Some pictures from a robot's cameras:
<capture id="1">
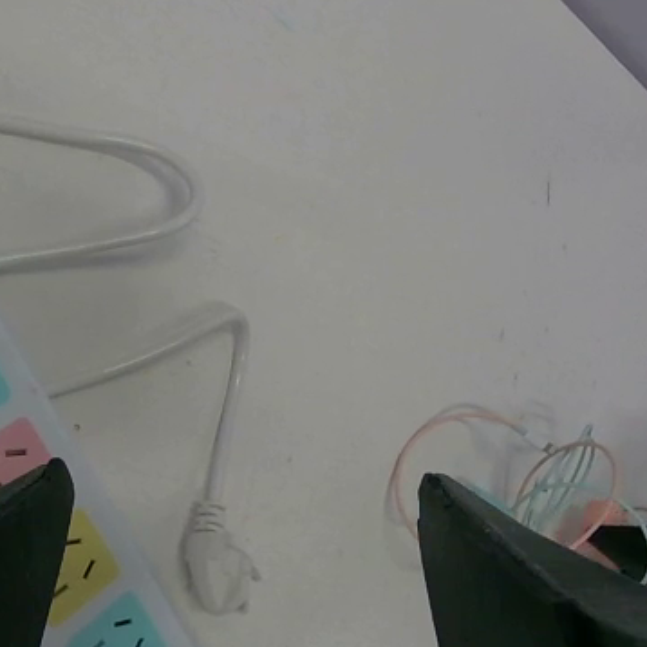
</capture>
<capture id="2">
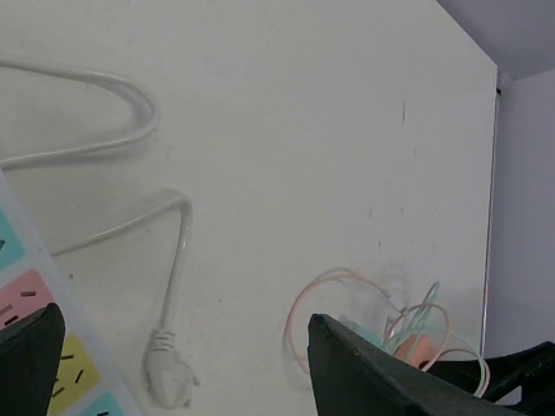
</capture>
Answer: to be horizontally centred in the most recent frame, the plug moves right.
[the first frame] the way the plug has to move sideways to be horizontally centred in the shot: right.
